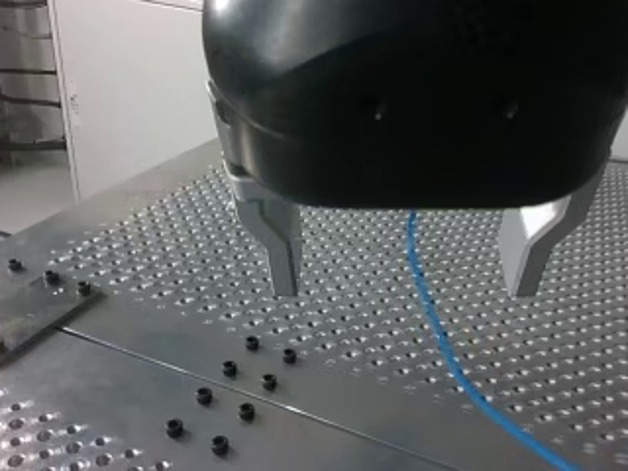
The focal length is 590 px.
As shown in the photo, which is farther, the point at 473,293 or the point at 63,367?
the point at 473,293

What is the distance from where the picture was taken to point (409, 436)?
36.4 centimetres

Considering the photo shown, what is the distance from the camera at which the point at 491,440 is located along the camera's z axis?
1.201 ft

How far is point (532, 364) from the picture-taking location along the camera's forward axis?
0.44 meters

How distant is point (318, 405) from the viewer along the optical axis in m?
0.38

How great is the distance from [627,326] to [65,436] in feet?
1.41

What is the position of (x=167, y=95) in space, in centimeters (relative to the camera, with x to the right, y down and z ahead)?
(-41.0, -39.5, 173.9)

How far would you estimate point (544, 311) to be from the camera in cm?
50.1

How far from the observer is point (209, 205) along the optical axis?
629 millimetres

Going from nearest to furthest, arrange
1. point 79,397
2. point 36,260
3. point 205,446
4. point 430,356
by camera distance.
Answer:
point 205,446, point 79,397, point 430,356, point 36,260

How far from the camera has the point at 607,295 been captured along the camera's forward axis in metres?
0.53

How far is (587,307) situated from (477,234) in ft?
0.48

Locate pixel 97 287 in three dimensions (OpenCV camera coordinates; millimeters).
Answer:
(-168, 41, 479)

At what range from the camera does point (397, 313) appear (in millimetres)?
481

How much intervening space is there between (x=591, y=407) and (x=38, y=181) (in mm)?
2160

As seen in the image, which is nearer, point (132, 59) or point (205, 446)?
point (205, 446)

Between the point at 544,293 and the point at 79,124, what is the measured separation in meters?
1.73

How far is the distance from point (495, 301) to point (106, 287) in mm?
321

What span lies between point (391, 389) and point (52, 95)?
6.912 feet

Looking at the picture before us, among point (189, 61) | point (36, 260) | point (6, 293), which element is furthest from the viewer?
point (189, 61)

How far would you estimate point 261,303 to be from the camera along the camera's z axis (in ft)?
1.57

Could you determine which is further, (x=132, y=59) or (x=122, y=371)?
(x=132, y=59)

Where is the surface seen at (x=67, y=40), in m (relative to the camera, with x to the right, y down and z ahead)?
(-0.707, -0.562, 1.805)
